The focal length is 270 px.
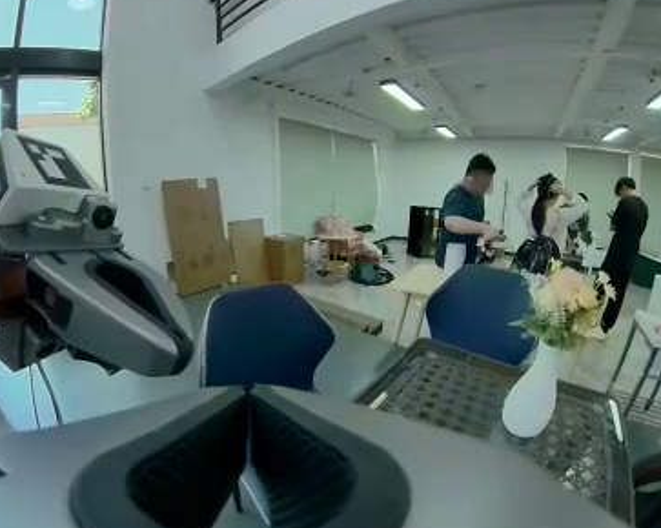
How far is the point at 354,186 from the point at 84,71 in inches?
190.65

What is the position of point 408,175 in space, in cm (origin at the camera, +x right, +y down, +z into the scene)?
(183.1, -197.9, 622.3)

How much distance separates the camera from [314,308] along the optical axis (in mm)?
918

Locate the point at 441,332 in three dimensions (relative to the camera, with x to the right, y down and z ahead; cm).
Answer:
(48.0, 28.7, 117.5)

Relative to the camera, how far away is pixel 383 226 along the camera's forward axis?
22.037 ft

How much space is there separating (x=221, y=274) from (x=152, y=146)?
5.612 feet

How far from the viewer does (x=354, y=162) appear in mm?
5412

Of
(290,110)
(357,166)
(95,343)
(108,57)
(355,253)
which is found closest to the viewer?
(95,343)

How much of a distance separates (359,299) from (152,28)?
416.4 cm

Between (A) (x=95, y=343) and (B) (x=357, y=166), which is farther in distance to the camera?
(B) (x=357, y=166)

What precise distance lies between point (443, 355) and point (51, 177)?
0.960 m

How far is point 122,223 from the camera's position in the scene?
224.4 centimetres

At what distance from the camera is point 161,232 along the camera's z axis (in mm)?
2606

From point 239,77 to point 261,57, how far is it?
52.9 cm

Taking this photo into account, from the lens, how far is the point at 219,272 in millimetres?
3164

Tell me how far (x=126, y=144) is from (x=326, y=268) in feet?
10.948

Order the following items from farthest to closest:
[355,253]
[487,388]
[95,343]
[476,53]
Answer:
[355,253] > [476,53] > [487,388] > [95,343]

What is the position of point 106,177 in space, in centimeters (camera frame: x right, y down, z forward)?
(-219.3, -88.8, 206.5)

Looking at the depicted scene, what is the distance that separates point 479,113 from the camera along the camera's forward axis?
4.644 m

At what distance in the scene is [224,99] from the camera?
9.510 feet

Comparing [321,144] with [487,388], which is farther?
[321,144]

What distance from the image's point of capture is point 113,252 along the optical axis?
0.534 ft

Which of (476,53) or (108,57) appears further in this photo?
(476,53)
